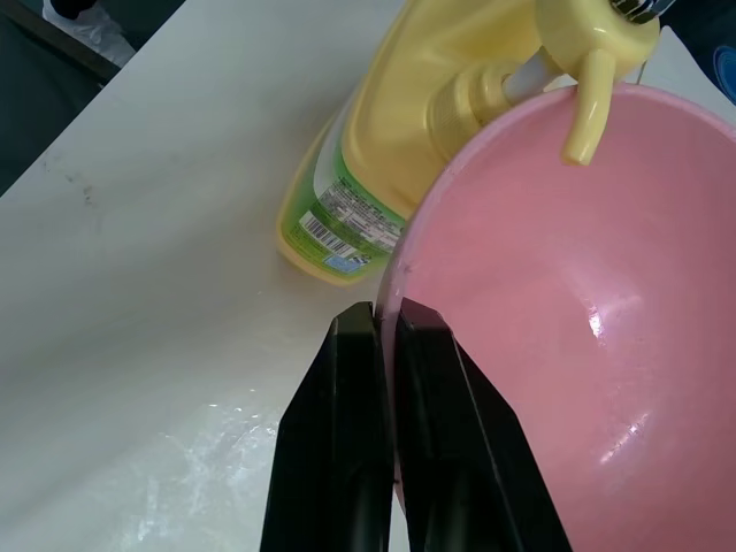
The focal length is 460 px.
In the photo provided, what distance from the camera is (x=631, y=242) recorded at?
13.9cm

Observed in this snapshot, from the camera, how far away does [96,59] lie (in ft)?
2.46

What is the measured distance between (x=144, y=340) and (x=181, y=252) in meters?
0.05

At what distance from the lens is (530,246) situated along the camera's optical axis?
0.449ft

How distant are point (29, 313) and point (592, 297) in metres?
0.26

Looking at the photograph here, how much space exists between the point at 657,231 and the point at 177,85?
0.885 ft

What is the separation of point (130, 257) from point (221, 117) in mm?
104

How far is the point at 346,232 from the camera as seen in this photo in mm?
203

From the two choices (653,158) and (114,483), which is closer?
(653,158)

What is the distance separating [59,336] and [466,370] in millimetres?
232

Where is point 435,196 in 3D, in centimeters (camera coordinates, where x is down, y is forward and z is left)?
(-1.5, 8.4, -1.4)

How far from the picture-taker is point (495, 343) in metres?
0.14

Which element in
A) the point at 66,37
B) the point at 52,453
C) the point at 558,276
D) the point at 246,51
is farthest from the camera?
the point at 66,37

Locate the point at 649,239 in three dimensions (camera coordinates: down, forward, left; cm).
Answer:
(-1.1, 13.8, -8.8)

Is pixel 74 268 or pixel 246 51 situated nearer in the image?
pixel 74 268

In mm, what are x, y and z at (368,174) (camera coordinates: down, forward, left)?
(-36, 163, -2)

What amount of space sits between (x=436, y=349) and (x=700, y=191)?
0.327 ft

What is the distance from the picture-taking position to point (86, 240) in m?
0.24

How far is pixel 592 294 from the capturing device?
0.15 meters

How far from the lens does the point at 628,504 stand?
0.14 metres

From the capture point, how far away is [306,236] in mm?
225

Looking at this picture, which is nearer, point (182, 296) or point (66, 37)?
point (182, 296)

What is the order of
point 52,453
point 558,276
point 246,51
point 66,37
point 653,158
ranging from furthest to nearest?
point 66,37
point 246,51
point 52,453
point 558,276
point 653,158
